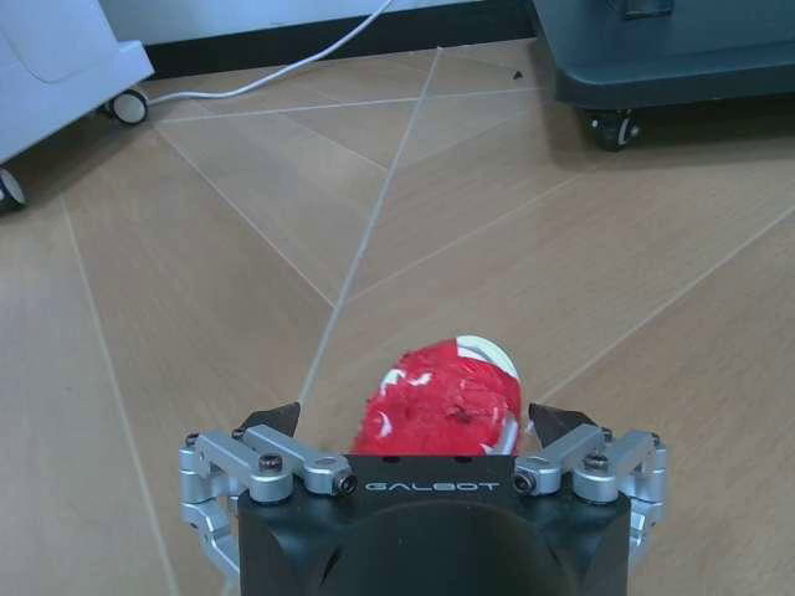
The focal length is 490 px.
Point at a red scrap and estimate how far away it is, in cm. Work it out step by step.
Position in the image: (441, 405)
Edge pixels: (373, 396), (522, 396)
Apparent size = 522 - 373 = 149 px
Actual size ≈ 6.8 cm
Depth = focal length * actual size / apparent size = 490 * 6.8 / 149 = 22.4 cm
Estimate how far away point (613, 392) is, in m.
0.245
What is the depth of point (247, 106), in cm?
69.8
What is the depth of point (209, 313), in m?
0.345
